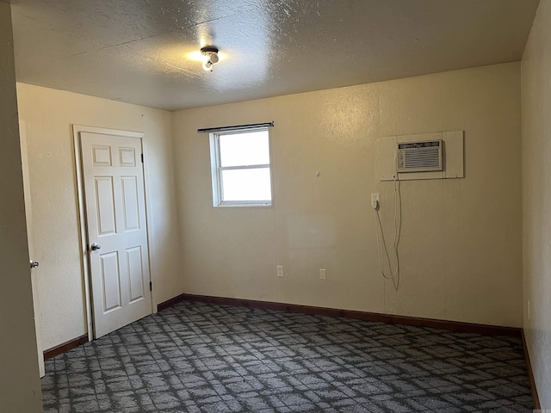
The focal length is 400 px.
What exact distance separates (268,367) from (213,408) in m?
0.66

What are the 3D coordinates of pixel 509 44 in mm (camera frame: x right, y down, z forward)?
(1668, -1158, 2840)

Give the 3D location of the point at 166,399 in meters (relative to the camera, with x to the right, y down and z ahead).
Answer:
(-0.75, 1.33, 2.73)

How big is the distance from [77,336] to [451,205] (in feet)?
12.1

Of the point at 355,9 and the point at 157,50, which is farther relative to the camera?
the point at 157,50

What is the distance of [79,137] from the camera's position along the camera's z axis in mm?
3764

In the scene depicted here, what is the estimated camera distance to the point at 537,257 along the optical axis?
241 centimetres

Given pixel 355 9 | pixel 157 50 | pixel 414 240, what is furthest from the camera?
pixel 414 240

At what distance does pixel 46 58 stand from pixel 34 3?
2.94 ft

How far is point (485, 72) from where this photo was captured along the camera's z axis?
3428 millimetres

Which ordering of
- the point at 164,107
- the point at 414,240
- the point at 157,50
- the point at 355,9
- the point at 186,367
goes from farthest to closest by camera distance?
1. the point at 164,107
2. the point at 414,240
3. the point at 186,367
4. the point at 157,50
5. the point at 355,9

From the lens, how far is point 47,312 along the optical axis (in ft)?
11.3

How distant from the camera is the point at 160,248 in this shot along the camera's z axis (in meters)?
4.79

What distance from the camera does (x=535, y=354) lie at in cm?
253

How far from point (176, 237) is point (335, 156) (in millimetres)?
2295

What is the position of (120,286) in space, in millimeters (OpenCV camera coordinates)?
(-1636, 848, 4191)

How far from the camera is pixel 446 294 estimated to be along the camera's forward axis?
3721 mm

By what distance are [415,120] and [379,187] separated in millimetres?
702

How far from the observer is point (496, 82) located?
11.1 feet

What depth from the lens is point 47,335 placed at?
345 centimetres

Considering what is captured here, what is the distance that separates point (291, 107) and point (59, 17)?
2539mm

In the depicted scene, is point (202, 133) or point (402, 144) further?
point (202, 133)

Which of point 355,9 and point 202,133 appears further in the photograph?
point 202,133
